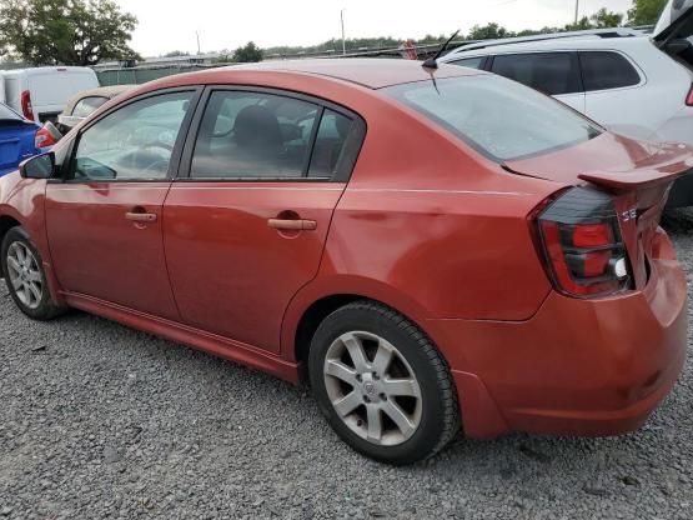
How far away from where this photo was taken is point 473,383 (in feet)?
7.26

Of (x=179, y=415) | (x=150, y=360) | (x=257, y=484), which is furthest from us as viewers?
(x=150, y=360)

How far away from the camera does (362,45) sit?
119 feet

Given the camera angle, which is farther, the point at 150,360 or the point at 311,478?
the point at 150,360

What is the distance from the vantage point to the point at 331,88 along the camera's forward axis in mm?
2632

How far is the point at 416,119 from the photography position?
7.86 ft

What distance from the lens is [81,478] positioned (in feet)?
8.43

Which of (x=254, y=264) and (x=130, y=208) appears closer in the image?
(x=254, y=264)

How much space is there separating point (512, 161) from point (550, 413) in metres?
0.89

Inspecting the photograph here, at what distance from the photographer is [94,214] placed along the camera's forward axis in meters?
3.41

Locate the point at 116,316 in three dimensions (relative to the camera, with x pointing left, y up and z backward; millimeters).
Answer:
(1308, -323, -3584)

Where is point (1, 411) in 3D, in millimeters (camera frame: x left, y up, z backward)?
(1706, -751, -3110)

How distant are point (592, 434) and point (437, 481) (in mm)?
637

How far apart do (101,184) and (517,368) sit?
7.89 feet

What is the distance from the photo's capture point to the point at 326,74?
2755 millimetres

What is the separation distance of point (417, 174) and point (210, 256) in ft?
3.53

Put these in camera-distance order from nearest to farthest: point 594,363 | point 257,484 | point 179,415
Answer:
point 594,363
point 257,484
point 179,415

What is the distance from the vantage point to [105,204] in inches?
131

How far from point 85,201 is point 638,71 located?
14.5ft

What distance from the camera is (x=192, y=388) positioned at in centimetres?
328

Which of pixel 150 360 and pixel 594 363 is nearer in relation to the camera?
pixel 594 363

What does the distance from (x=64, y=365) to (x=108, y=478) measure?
1236mm

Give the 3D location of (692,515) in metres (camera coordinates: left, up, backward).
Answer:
(-1.21, -0.89, -2.23)
